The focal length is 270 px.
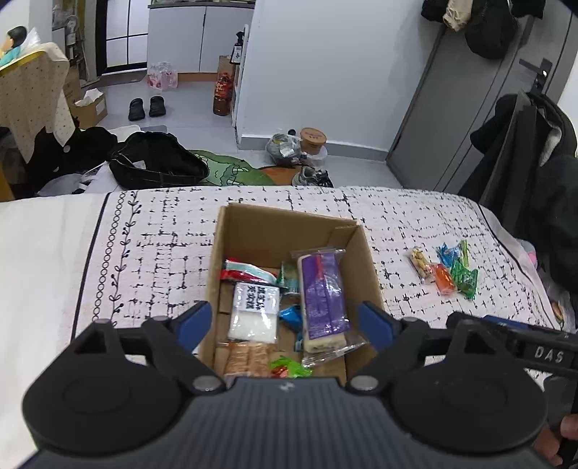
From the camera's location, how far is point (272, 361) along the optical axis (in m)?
0.25

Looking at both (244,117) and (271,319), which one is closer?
(271,319)

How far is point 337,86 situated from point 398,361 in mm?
1433

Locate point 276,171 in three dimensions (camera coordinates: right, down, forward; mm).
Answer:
(-46, -332, 1266)

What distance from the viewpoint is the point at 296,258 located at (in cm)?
33.3

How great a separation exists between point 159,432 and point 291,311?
254mm

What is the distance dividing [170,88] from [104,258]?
6.859 ft

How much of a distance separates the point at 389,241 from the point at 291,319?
0.761 feet

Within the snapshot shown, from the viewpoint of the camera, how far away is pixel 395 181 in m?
1.49

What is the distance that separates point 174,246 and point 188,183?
0.71m

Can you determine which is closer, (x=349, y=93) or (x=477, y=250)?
(x=477, y=250)

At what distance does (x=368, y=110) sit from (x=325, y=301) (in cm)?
139.8

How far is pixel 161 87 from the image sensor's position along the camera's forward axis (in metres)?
1.77

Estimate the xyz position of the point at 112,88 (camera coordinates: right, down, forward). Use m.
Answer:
(-1.573, -1.389, 1.777)

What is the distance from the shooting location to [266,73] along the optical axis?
1122mm

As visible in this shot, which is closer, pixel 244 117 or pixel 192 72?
pixel 244 117

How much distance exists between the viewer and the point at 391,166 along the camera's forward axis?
1567 millimetres

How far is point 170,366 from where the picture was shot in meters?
0.07

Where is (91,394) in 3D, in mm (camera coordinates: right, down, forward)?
(-47, 37, 44)

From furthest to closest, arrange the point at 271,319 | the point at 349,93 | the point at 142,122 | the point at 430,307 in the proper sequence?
1. the point at 142,122
2. the point at 349,93
3. the point at 430,307
4. the point at 271,319

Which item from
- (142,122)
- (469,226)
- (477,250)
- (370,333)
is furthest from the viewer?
(142,122)

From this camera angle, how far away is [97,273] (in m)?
0.29

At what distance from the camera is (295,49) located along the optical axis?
1.03 meters
